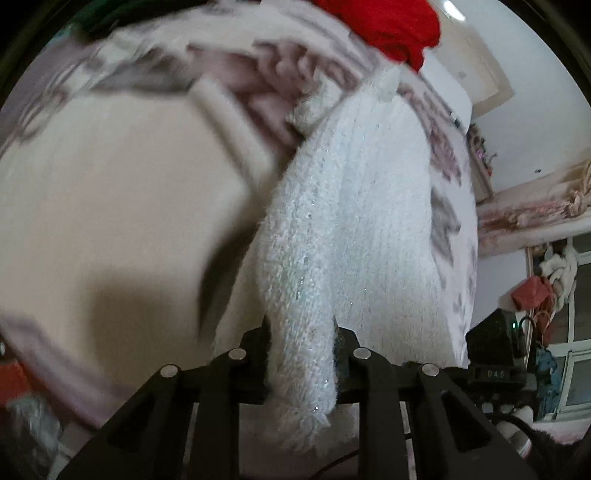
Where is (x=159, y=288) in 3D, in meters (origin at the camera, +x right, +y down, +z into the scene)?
(-0.119, 0.032, 0.170)

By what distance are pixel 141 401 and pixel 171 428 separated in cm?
1.3

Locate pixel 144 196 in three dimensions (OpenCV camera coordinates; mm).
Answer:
(-140, -51, 171)

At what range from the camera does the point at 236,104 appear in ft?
0.762

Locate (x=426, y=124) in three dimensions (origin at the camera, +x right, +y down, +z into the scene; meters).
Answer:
(0.448, -0.440, 0.599)

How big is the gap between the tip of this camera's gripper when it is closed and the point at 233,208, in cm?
12.8

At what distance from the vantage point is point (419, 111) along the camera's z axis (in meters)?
0.599

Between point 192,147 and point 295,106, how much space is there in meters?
0.169

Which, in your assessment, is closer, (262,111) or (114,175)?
(114,175)

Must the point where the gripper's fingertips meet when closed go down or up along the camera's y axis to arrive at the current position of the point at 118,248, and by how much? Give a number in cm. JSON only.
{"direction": "up", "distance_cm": 3.7}

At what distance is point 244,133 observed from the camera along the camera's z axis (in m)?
0.215

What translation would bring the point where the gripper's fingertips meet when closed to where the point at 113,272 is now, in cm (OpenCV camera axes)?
(-16.0, -1.7, 1.9)

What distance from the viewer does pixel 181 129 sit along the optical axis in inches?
7.55

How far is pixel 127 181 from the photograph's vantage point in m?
0.163

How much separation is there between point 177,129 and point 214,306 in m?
0.186

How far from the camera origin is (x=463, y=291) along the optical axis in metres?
0.508

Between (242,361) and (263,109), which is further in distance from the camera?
(263,109)

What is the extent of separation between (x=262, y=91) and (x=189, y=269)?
25.5 cm

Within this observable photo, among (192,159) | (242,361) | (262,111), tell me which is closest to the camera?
(242,361)

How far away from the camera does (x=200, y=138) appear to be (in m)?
0.201

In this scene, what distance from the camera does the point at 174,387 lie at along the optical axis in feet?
0.179

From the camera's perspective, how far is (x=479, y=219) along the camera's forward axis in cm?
130.2

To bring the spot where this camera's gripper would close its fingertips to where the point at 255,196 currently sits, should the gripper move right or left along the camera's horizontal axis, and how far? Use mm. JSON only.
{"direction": "left", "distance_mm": 43}

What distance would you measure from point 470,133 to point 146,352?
1809mm

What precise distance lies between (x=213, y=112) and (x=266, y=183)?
0.333 feet

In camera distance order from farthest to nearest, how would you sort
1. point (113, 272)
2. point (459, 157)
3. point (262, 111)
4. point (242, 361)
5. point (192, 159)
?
point (459, 157), point (262, 111), point (192, 159), point (113, 272), point (242, 361)

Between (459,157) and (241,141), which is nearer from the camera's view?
(241,141)
